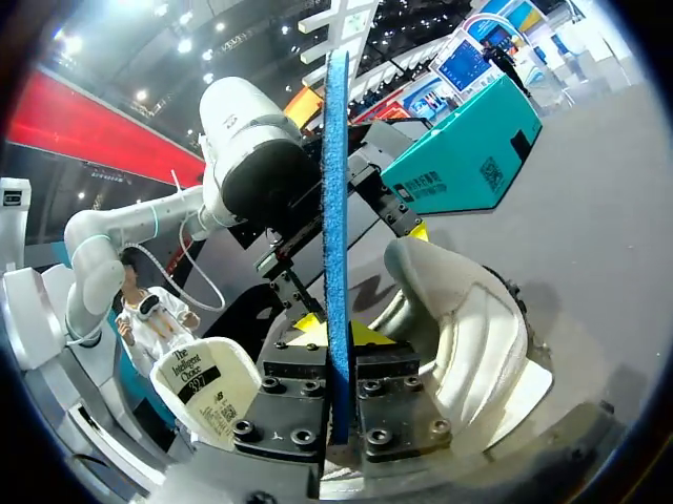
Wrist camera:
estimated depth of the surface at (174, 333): 36.3 in.
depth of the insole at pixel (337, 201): 2.9 in.
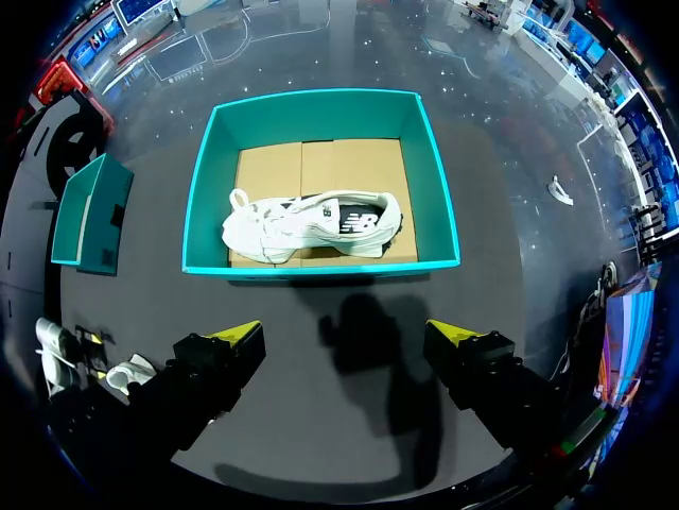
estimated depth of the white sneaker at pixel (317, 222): 11.9 in.
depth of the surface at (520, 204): 17.2 in.
